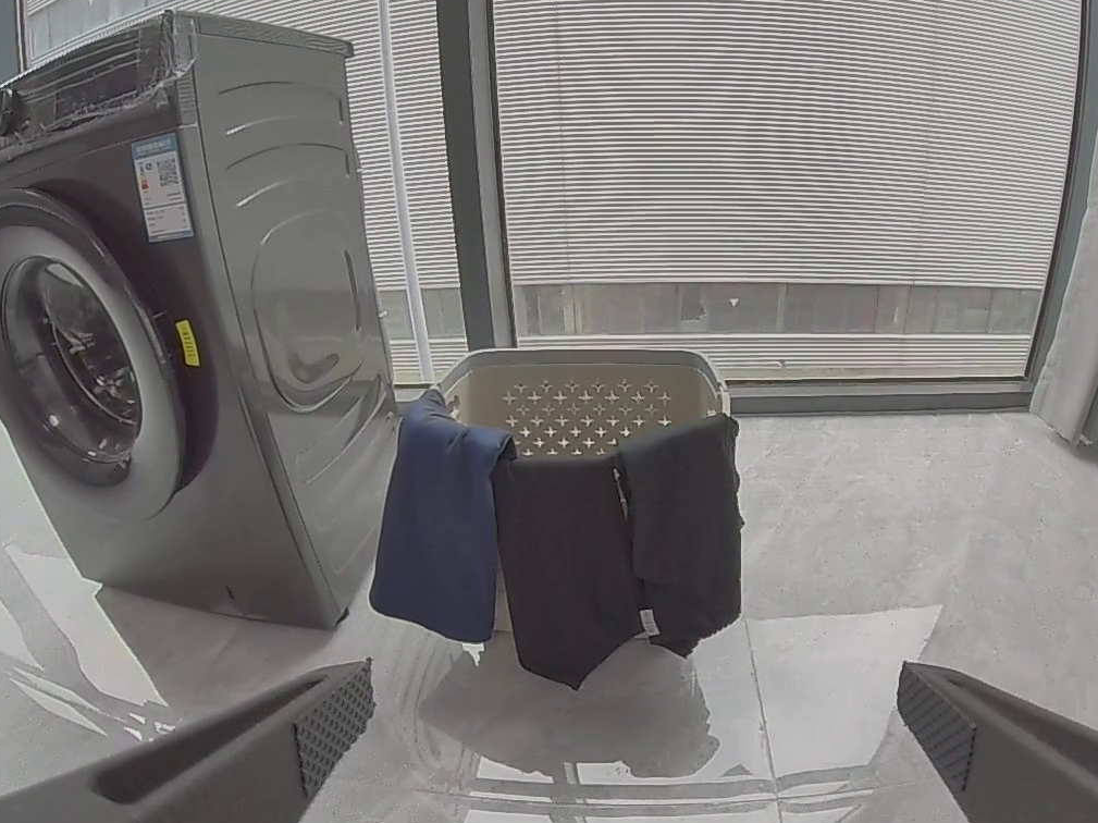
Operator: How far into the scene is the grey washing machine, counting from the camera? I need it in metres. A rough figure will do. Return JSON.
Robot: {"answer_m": 0.48}
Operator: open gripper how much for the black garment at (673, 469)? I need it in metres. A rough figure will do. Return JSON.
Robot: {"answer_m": 0.12}
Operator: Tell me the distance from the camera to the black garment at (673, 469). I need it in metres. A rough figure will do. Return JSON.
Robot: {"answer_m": 0.60}
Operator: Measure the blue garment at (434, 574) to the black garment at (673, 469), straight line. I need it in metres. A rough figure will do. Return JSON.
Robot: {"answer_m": 0.32}
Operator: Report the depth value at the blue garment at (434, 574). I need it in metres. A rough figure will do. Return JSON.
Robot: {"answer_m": 0.66}
